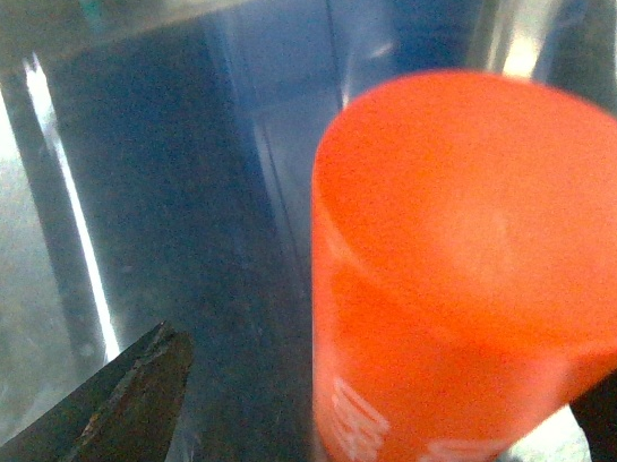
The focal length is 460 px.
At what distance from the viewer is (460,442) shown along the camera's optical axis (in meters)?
0.068

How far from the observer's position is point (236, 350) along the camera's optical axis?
13.4cm

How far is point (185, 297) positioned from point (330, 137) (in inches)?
4.05

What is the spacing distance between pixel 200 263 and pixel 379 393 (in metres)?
0.106

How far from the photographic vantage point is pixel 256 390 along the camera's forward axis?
124 mm

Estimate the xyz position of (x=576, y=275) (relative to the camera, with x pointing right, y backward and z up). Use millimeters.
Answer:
(32, -52, -5)

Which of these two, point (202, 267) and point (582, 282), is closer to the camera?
point (582, 282)

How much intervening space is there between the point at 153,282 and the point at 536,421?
12.6 centimetres

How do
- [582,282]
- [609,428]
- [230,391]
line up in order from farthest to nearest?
[230,391] > [609,428] > [582,282]

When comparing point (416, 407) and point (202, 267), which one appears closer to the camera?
point (416, 407)

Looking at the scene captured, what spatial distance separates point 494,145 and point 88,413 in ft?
0.235

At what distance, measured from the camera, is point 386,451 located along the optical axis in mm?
78

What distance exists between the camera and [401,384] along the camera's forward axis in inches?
2.37

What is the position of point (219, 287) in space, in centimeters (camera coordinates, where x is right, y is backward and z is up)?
(-2.9, -15.2, -1.8)

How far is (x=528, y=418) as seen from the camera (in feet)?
0.201

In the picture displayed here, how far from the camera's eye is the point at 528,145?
6.1cm

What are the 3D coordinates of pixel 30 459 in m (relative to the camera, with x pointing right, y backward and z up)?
(-0.038, -0.063, -0.031)

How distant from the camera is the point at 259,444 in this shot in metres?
0.114

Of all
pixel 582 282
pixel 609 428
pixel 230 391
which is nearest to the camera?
pixel 582 282

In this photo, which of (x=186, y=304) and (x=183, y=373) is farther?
(x=186, y=304)

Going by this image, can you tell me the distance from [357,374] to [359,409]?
0.036ft

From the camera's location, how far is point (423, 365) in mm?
55
